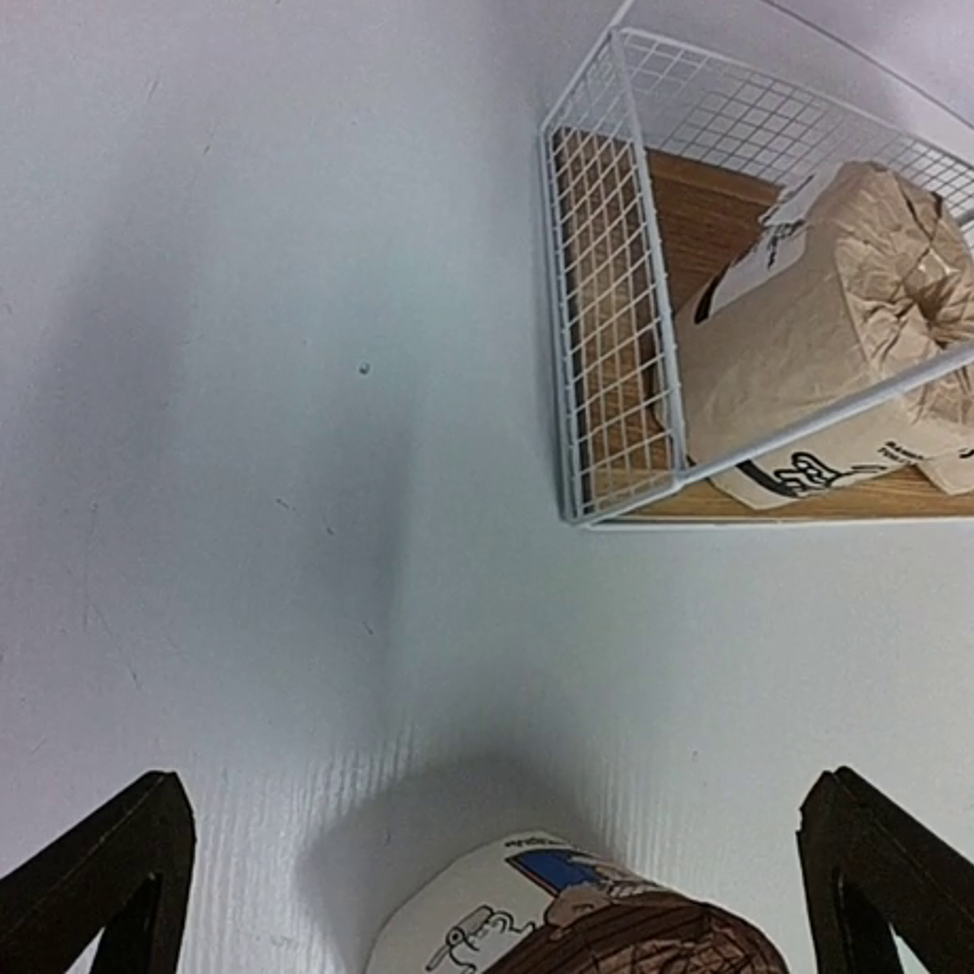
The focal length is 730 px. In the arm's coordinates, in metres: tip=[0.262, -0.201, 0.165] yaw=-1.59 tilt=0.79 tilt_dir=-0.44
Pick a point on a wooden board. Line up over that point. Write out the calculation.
Wooden board: pixel (711, 209)
Spot straight below the gripper: (324, 713)
Error right in the picture ≈ 0.177 m
Error up in the picture ≈ 0.238 m
Picture right, in the arm's axes = (cos(yaw), sin(yaw)) = (cos(-1.59), sin(-1.59)) = (-0.019, -1.000)
Picture up, in the arm's axes = (-sin(yaw), cos(yaw)) = (1.000, -0.019)
Move = error right * picture right + error up * picture up = 0.177 * (-0.019, -1.000) + 0.238 * (1.000, -0.019) = (0.235, -0.182) m
Goal = tip + move = (0.262, -0.201) + (0.235, -0.182) = (0.497, -0.383) m
Length of the move = sqrt(0.235^2 + (-0.182)^2) = 0.297 m
Lined up to begin with (within 0.02 m)? 0.297 >= 0.02, so no
